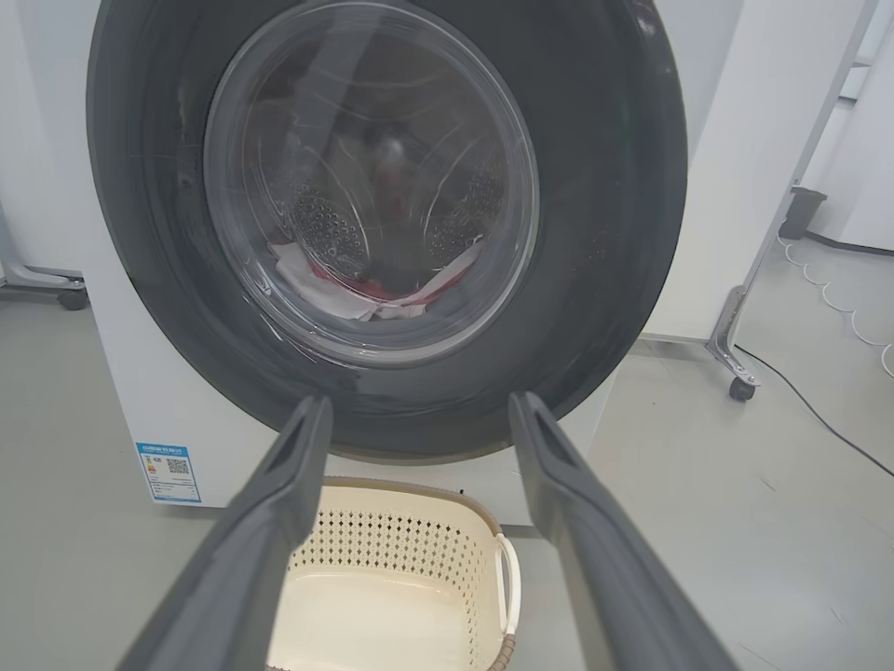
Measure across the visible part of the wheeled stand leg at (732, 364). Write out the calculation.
True span ≈ 21.7 cm
Opposite edges: (724, 305), (737, 399)
Span in the image = sqrt((737 - 724)^2 + (399 - 305)^2) = 95 px
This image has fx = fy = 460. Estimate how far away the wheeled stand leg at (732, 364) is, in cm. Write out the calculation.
Depth = focal length * true span / span in the image = 460 * 21.7 / 95 = 105.1 cm
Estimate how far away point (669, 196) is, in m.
0.285
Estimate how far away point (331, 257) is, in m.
0.492
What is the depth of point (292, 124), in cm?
40.4
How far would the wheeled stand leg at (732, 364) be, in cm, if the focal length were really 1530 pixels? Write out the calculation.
Depth = focal length * true span / span in the image = 1530 * 21.7 / 95 = 349.5 cm
